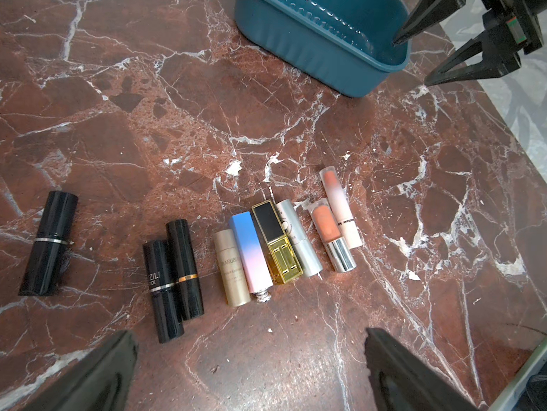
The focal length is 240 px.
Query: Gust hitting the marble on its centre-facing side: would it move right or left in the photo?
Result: Left
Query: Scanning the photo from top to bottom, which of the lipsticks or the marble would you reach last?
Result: The lipsticks
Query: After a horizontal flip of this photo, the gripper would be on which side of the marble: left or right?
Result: Left
